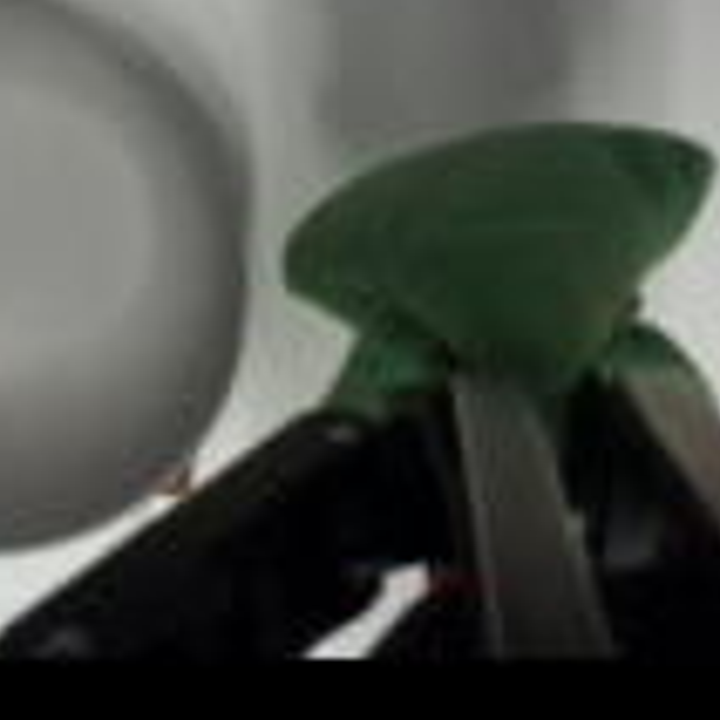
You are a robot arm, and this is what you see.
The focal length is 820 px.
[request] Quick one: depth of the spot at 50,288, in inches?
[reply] 11.1 inches.
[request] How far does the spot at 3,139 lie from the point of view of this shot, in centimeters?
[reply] 26.2 centimeters.
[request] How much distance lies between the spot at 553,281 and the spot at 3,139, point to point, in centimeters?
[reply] 20.7 centimeters.
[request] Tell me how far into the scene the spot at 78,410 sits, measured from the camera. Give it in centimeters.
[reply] 28.5 centimeters.
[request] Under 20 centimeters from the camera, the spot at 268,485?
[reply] Yes.
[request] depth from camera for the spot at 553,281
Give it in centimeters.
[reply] 13.1 centimeters.
